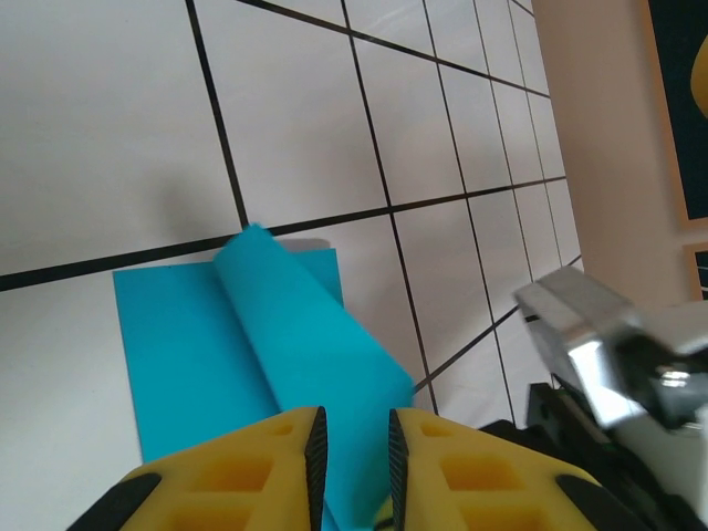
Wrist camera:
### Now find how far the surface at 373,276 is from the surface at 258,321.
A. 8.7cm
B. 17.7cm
A. 8.7cm

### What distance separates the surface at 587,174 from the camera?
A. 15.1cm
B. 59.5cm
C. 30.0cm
B. 59.5cm

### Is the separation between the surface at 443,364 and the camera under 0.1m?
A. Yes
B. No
B. No

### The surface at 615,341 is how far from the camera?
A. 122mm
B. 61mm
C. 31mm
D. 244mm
A. 122mm

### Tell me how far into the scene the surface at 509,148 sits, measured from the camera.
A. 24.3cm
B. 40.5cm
B. 40.5cm

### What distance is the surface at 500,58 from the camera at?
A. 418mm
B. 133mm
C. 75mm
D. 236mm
A. 418mm

